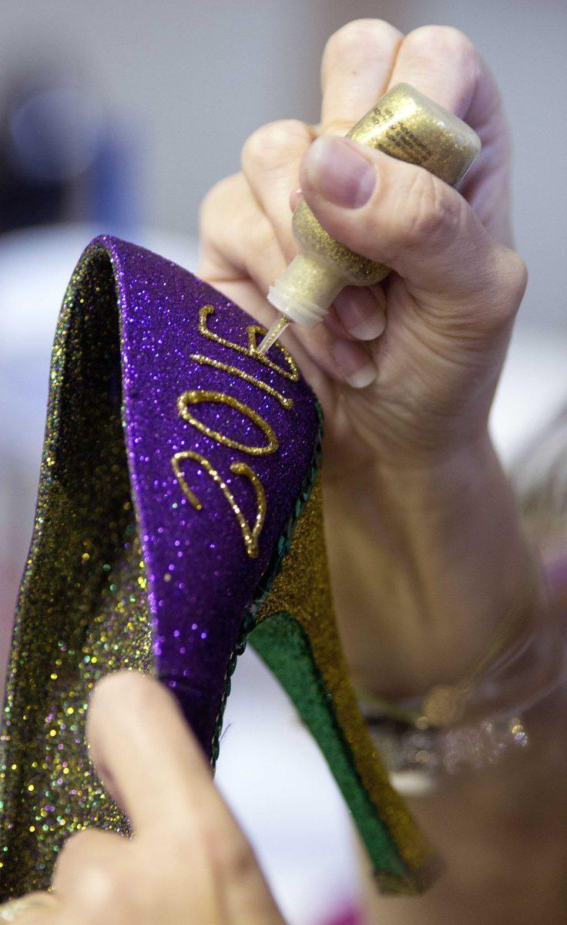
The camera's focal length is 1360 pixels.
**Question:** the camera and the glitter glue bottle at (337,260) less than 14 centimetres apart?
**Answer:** no

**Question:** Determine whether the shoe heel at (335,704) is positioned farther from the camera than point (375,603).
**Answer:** no

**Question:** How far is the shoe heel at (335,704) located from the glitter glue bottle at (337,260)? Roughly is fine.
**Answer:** roughly 13 centimetres

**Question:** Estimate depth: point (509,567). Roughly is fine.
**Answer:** Approximately 45 centimetres.

